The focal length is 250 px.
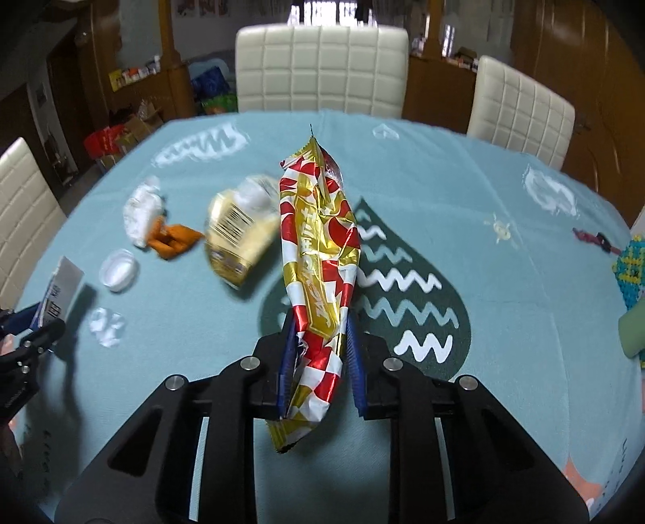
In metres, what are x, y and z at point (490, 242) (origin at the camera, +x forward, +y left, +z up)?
(0.210, -0.171, 0.016)

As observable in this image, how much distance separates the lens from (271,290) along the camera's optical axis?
0.571 feet

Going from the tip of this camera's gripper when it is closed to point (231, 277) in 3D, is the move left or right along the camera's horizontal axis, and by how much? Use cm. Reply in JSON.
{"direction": "left", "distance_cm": 6.1}

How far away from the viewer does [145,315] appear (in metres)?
0.154

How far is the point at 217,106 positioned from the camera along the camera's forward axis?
201.5 cm

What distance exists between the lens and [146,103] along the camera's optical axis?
1.473 meters

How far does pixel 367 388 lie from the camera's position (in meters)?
0.067

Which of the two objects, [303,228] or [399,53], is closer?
[303,228]

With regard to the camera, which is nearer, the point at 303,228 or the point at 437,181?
the point at 303,228

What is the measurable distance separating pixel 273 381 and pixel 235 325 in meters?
0.096

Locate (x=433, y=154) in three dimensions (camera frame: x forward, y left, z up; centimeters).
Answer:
(32.0, -16.5, 15.5)

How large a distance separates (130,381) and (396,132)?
46.6 centimetres

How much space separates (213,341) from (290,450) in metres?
0.085

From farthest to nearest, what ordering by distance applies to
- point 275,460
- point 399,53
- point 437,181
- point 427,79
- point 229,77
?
point 229,77, point 427,79, point 399,53, point 437,181, point 275,460

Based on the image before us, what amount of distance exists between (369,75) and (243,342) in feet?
1.840

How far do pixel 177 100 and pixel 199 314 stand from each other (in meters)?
2.304

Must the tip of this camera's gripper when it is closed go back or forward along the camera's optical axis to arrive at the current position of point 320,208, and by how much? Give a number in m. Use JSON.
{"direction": "forward", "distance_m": 0.019}

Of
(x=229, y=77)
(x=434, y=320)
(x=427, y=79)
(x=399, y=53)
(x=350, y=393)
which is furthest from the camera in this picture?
(x=229, y=77)

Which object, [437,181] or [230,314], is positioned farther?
[437,181]

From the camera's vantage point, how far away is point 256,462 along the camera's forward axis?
0.328ft

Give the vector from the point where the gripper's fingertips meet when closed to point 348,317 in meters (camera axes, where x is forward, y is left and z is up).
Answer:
(-0.017, -0.011, 0.010)

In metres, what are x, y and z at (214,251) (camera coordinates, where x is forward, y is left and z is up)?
(0.156, 0.072, 0.005)

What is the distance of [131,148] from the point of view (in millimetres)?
1598

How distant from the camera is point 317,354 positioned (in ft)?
0.327

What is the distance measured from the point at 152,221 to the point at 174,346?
12.9 centimetres

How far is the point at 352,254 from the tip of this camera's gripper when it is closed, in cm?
4.1

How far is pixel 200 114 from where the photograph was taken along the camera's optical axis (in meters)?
2.016
